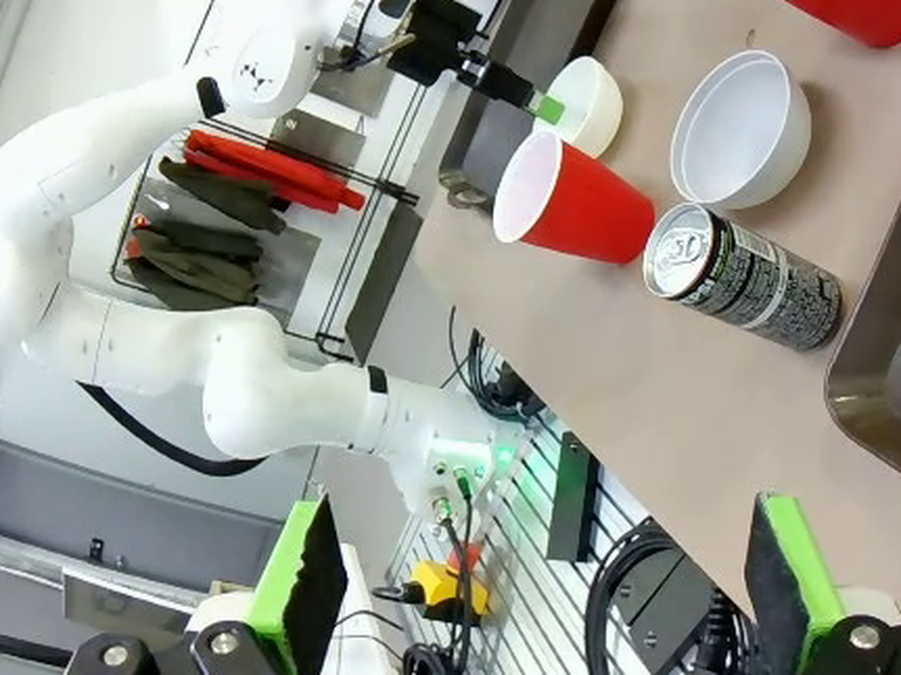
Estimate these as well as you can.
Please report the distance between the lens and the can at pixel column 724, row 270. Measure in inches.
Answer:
14.6 in, roughly.
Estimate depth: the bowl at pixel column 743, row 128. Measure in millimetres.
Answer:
Estimated at 529 mm.
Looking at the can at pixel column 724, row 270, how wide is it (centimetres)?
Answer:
4.9 cm or so.
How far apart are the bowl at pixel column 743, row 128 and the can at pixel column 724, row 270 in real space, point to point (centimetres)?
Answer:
About 20.2 cm apart.
